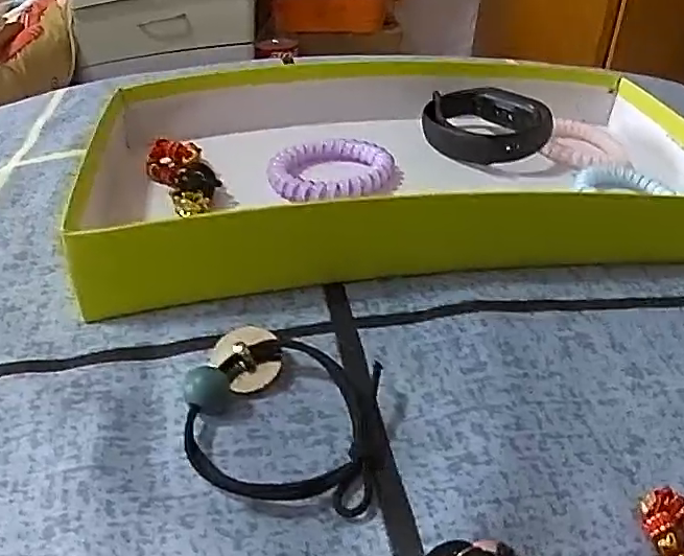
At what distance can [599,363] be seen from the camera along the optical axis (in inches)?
7.36

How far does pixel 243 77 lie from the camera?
1.038 feet

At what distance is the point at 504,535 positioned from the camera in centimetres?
13.7

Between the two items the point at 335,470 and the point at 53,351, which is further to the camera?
the point at 53,351

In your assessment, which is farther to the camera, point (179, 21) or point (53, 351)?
point (179, 21)

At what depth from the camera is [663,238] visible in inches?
8.98

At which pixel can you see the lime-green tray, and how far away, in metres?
[417,248], 0.214 metres

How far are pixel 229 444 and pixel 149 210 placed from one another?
5.26 inches

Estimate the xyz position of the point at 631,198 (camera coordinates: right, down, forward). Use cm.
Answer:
(10.0, -3.3, 21.3)

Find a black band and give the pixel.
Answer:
[489, 124]

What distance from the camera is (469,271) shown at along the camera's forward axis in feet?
0.734

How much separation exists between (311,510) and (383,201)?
0.098 metres

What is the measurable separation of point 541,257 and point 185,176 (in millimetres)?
141

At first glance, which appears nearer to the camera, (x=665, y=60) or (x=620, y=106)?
(x=620, y=106)

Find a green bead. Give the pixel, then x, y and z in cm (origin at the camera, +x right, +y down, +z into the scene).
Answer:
(207, 389), at (-3.6, 2.8, 16.6)

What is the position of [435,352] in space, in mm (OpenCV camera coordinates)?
(28, 22, 187)

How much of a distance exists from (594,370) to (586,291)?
0.043 meters

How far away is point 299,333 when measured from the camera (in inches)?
7.72

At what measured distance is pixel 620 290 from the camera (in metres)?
0.221

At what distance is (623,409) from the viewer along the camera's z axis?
17.2 centimetres
